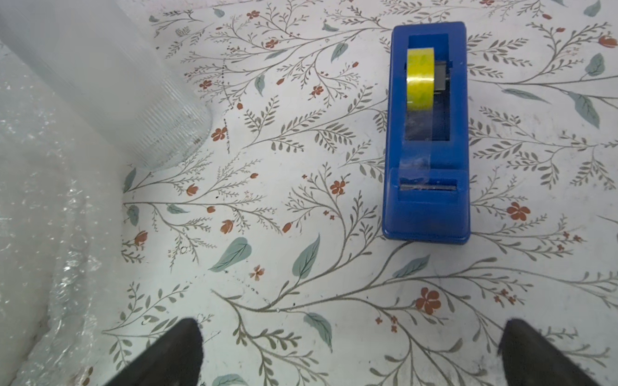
**what is distance of the tape dispenser located at (x=429, y=130) to the camera
[centimetres]**
Approx. 19.2 cm

**what is distance of the point at (x=107, y=173) to the camera
[centimetres]**
Approx. 35.0 cm

**what is distance of the point at (x=86, y=373) to the camera
[centimetres]**
Approx. 25.3 cm

**what is distance of the point at (x=198, y=353) to the camera
[centimetres]**
Approx. 10.7 cm

**what is distance of the point at (x=332, y=212) to the camera
[centimetres]**
Approx. 25.4 cm

**what is distance of the point at (x=500, y=206) to the camera
[centimetres]**
Approx. 21.5 cm

**I'd like to know which is nearer the camera: the point at (x=321, y=233) or the point at (x=161, y=172).**
The point at (x=321, y=233)

